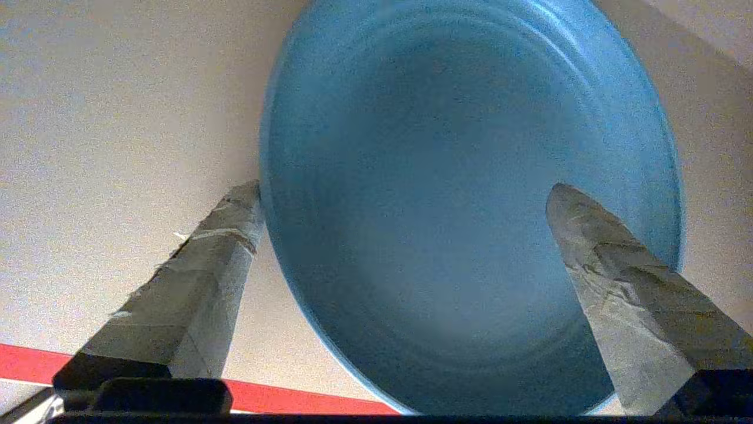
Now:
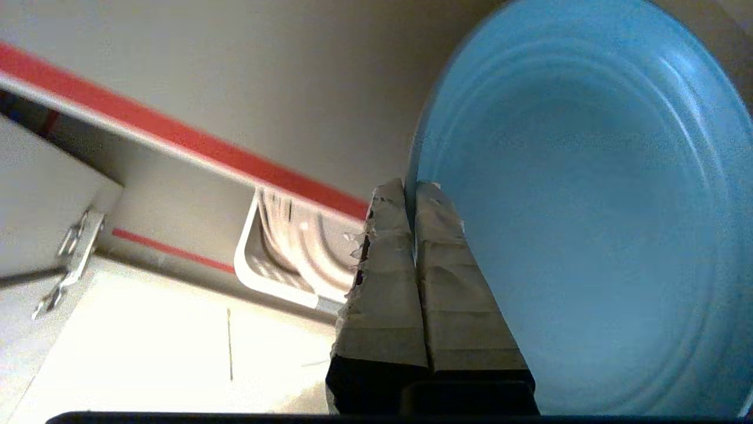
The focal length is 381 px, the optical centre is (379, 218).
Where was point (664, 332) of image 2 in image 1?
out of view
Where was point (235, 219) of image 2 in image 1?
hidden
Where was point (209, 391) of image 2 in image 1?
out of view
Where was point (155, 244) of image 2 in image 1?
hidden
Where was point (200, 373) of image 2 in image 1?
out of view
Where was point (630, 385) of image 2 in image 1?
out of view
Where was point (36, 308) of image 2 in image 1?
out of view
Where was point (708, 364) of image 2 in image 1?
out of view
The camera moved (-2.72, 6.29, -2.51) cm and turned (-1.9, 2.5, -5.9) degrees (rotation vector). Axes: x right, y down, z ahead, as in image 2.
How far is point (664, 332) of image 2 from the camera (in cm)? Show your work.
In image 1: out of view, so can't triangulate
Depth by eye ≈ 18.4 cm
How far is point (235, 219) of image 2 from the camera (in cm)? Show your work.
In image 1: hidden, so can't triangulate
Depth by eye ≈ 52.6 cm
